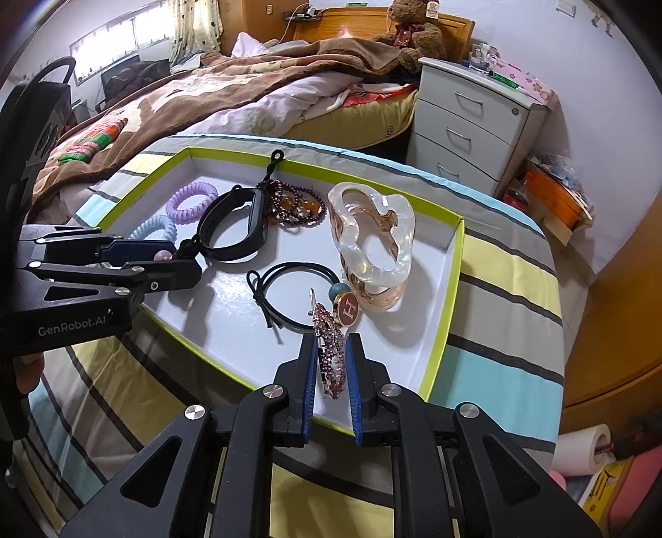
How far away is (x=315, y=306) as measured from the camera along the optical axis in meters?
0.14

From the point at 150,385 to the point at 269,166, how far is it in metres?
0.19

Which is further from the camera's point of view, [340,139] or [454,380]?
[340,139]

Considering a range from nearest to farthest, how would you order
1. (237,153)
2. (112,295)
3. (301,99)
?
(112,295)
(237,153)
(301,99)

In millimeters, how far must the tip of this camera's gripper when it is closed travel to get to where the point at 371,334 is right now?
29

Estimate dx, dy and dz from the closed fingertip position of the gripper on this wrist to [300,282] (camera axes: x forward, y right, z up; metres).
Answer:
(0.035, -0.020, 0.034)

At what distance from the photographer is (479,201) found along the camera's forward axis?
0.22 metres

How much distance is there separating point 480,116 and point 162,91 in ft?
4.14

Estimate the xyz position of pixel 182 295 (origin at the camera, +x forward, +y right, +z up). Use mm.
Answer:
(156, -102, -12)

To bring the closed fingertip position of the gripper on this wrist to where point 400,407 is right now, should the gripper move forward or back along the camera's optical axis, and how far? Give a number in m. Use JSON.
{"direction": "back", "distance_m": 0.060}

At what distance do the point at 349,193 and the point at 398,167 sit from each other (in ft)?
0.38

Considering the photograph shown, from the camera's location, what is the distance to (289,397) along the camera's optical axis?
0.254ft

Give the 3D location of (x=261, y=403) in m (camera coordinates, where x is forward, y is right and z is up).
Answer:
(0.070, -0.021, -0.039)

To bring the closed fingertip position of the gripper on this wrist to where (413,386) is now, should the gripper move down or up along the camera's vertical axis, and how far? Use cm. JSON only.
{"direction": "down", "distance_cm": 2.1}

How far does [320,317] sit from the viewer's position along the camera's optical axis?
5.25 inches

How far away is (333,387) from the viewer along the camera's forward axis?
0.374 ft

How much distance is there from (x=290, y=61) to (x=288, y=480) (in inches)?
46.66

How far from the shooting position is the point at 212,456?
0.06 m

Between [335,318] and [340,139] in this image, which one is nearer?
[335,318]

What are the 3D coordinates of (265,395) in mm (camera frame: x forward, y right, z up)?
(74, -21, -38)

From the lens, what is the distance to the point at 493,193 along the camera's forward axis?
27.54 inches

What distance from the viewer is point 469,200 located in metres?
0.22

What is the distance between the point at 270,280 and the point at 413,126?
3.033 ft

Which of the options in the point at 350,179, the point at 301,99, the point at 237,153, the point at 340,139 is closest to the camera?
the point at 350,179

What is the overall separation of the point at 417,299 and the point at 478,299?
0.05 m

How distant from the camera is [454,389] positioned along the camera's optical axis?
12.6 centimetres

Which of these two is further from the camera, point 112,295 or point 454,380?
point 454,380
